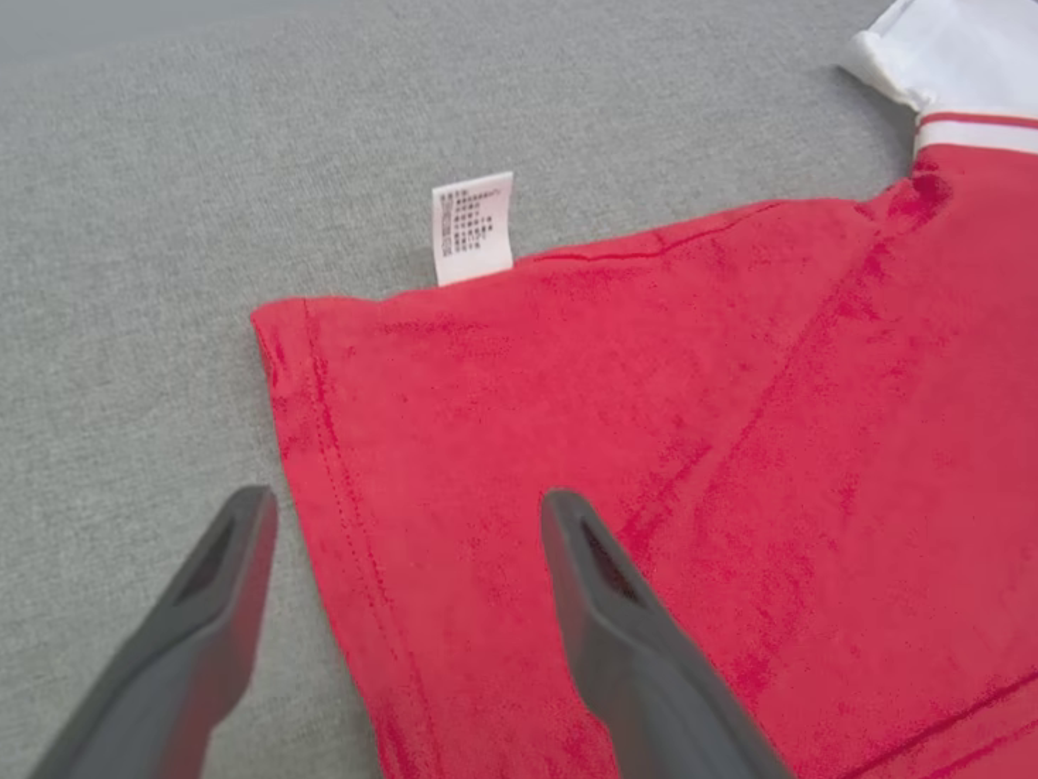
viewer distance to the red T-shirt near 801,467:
21 centimeters
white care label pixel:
473,229
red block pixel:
no red block in view
